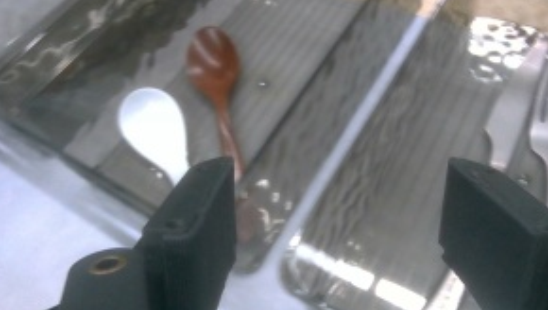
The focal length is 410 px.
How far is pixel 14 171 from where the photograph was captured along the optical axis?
1.076ft

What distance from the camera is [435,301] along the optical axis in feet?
0.68

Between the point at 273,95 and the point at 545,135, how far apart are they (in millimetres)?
184

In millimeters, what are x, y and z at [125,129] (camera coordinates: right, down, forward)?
(-103, -18, 296)

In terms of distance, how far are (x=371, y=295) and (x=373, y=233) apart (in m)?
0.04

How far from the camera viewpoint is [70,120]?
0.32 metres

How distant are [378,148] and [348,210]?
0.128 feet

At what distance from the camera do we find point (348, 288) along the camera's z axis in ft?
0.74

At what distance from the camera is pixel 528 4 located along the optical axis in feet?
0.92

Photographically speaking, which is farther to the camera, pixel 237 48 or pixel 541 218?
pixel 237 48

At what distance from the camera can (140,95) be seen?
12.02 inches

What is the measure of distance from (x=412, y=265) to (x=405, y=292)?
0.01m

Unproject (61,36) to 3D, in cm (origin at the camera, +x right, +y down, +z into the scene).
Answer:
(-14.5, -8.1, 29.1)

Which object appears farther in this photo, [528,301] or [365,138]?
[365,138]

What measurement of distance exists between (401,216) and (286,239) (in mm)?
70

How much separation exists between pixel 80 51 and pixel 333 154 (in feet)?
0.64

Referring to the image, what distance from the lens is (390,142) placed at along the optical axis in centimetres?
23.9

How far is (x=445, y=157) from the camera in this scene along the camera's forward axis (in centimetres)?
25.3

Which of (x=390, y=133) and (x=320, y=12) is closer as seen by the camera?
(x=390, y=133)

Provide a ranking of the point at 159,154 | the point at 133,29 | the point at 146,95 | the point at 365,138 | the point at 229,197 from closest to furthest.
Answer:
1. the point at 229,197
2. the point at 365,138
3. the point at 159,154
4. the point at 146,95
5. the point at 133,29

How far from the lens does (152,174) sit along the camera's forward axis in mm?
294

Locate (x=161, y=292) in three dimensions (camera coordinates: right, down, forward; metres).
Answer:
(-0.019, 0.023, 0.070)

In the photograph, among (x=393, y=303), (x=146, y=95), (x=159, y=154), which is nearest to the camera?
(x=393, y=303)
